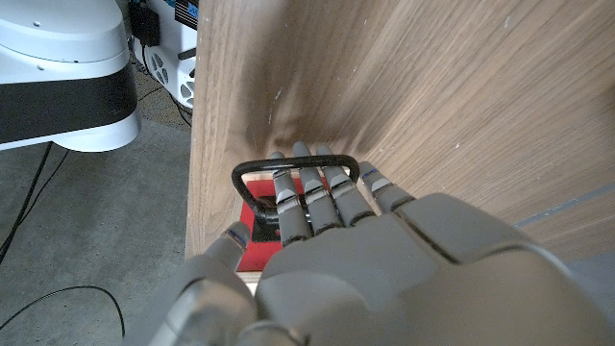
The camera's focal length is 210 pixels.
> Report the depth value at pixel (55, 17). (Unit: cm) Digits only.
26.7
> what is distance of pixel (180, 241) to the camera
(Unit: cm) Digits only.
91.5
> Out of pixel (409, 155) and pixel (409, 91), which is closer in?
pixel (409, 91)
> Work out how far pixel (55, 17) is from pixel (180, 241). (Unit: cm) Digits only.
80.8
